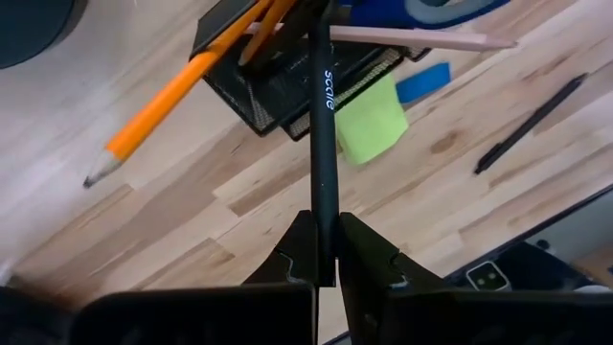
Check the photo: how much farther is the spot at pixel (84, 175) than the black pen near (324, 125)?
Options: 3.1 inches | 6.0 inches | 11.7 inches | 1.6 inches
6.0 inches
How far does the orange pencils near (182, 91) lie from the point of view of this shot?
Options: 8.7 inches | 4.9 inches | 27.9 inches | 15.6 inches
4.9 inches
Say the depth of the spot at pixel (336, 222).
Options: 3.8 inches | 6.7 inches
3.8 inches
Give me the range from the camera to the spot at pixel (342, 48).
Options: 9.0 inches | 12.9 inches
9.0 inches
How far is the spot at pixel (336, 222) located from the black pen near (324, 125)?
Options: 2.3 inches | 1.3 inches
1.3 inches
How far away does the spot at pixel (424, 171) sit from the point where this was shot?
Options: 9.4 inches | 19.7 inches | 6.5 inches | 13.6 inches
13.6 inches
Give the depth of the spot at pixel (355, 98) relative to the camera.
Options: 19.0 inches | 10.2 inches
10.2 inches
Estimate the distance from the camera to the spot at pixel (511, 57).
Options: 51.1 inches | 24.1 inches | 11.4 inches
11.4 inches
